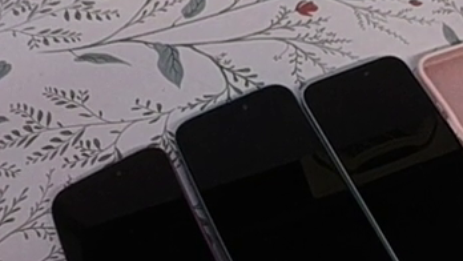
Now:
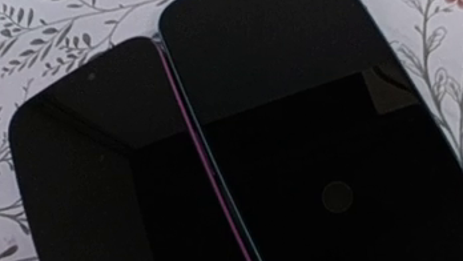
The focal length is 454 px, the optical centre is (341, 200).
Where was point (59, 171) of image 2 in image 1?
[82, 239]
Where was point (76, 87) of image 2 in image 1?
[93, 180]
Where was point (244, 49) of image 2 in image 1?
[214, 162]
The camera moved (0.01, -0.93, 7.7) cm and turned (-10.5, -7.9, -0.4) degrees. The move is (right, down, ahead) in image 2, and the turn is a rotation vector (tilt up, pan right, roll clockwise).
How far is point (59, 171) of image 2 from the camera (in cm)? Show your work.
Same point in image 1: (82, 239)
Lens distortion: too large to triangulate
Estimated depth ≈ 14.1 cm
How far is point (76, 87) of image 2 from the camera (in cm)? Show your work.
Same point in image 1: (93, 180)
Lens distortion: too large to triangulate
Estimated depth ≈ 14.7 cm
